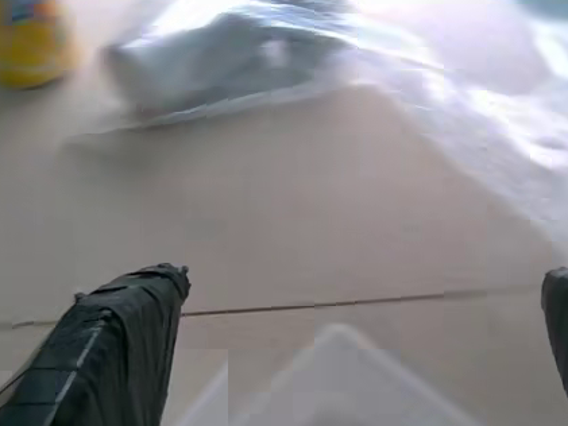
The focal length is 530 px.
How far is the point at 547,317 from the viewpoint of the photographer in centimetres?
9.8

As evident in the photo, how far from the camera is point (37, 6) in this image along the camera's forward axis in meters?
0.351

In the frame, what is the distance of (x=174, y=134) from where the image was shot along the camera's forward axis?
1.178ft

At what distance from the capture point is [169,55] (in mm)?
320

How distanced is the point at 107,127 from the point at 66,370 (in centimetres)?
32.4

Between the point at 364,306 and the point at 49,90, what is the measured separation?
27.4 centimetres

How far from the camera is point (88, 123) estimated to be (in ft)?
1.199

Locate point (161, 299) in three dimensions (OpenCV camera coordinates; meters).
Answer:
(-0.020, 0.014, 0.087)

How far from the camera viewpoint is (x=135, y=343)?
74 millimetres

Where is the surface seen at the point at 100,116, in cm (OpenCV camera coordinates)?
(-12.4, -6.5, 36.9)

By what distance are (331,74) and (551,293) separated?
293 mm

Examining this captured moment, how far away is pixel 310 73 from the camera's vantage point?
1.181 ft

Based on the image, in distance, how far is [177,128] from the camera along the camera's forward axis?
362 mm

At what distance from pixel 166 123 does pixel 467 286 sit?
21.8 centimetres

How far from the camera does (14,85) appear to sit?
1.244ft

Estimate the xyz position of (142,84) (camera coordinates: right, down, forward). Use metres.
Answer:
(-0.082, -0.075, 0.319)
